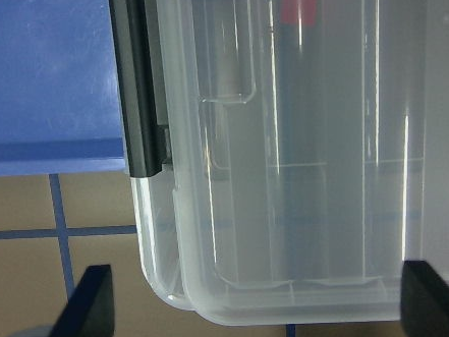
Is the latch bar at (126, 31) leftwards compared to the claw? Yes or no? Yes.
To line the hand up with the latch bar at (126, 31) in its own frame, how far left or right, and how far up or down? You'd move 66 millimetres to the left and 86 millimetres up.
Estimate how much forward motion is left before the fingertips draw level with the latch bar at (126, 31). 123 millimetres or so.
